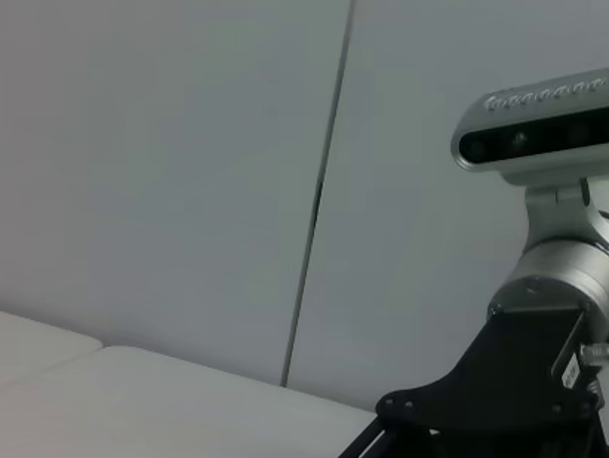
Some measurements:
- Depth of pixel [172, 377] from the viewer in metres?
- 0.866 m.
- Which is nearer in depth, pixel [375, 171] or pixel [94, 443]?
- Pixel [94, 443].
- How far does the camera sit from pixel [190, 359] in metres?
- 0.934 m.
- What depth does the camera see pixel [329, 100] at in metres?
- 0.880 m.
